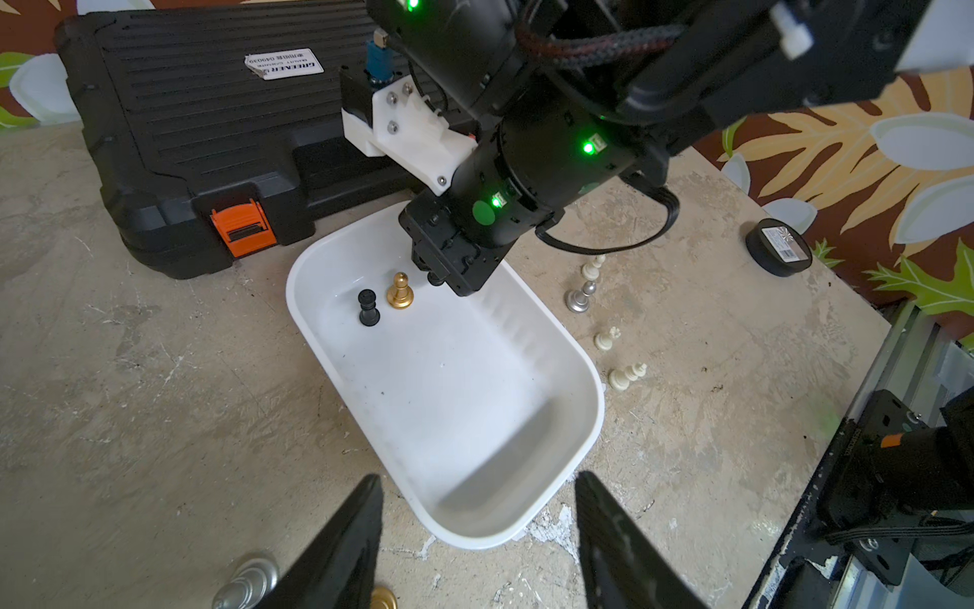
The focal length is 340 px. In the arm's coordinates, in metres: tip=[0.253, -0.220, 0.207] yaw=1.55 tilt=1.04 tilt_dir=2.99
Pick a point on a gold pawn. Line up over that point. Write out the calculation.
Gold pawn: at (401, 293)
Spot straight below the gripper: (439, 512)
Error right in the image ≈ -0.043 m
Error up in the image ≈ 0.168 m
Image right, in the arm's axes = (cos(yaw), sin(yaw)) = (cos(1.55), sin(1.55)) = (0.021, 1.000)
Image up, in the arm's axes = (-sin(yaw), cos(yaw)) = (-1.000, 0.021)
Move = error right * image right + error up * image up = -0.043 * (0.021, 1.000) + 0.168 * (-1.000, 0.021) = (-0.169, -0.039) m
Goal = tip + move = (0.253, -0.220) + (-0.169, -0.039) = (0.084, -0.259) m
Length of the move = sqrt((-0.169)^2 + (-0.039)^2) = 0.173 m
Lined up already (within 0.02 m)? 0.173 >= 0.02, so no
